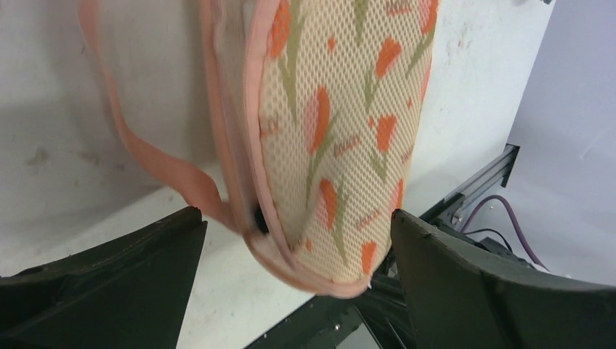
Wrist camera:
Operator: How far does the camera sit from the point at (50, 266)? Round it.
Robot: 8 centimeters
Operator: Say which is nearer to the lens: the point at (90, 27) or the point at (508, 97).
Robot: the point at (90, 27)
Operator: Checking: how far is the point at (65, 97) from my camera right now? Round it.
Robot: 12 centimeters
